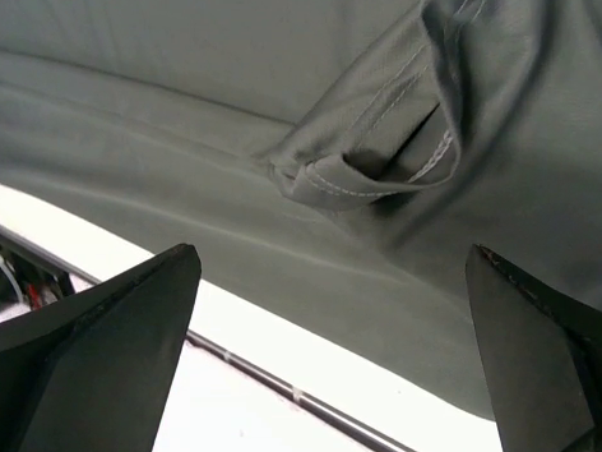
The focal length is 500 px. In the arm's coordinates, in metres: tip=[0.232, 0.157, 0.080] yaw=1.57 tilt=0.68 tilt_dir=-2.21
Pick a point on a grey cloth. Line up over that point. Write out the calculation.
Grey cloth: pixel (151, 38)
Going straight down, the gripper lands at: (410, 192)
Gap right in the picture ≈ -0.162 m
Gap up in the picture ≈ 0.035 m
Picture right, in the arm's axes = (cos(yaw), sin(yaw)) = (cos(1.57), sin(1.57)) = (0.001, 1.000)
Picture up, in the arm's axes = (-sin(yaw), cos(yaw)) = (-1.000, 0.001)
Move = gap right * picture right + gap up * picture up = -0.162 * (0.001, 1.000) + 0.035 * (-1.000, 0.001) = (-0.035, -0.162) m
Target = tip + move = (0.232, 0.157) + (-0.035, -0.162) = (0.197, -0.005) m
Length of the move = sqrt((-0.035)^2 + (-0.162)^2) = 0.166 m
Lined up before moving (within 0.02 m)? 0.166 >= 0.02, so no
